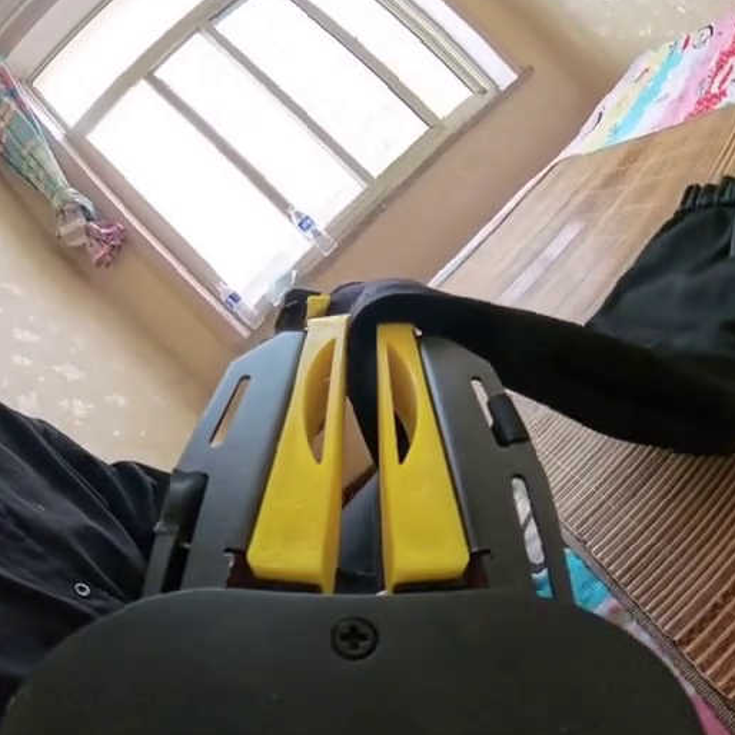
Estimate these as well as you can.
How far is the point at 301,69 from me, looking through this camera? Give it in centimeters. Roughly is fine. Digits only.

188

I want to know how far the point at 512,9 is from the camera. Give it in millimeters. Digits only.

1692

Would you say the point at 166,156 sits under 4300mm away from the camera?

yes

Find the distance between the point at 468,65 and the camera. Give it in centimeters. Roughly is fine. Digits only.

195

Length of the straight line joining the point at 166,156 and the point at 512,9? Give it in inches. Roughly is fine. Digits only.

89

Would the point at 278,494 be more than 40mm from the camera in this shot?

yes

